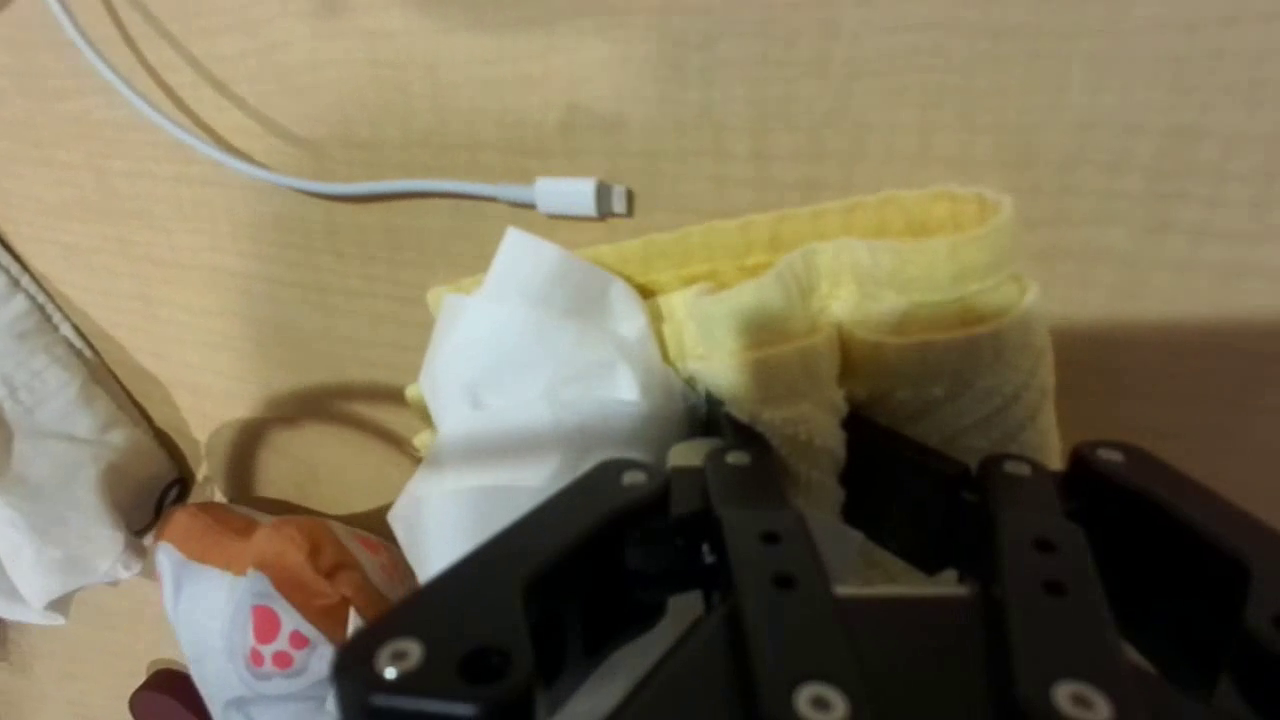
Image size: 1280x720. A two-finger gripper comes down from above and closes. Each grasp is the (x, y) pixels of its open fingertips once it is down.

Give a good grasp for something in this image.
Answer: [[561, 120], [570, 254]]

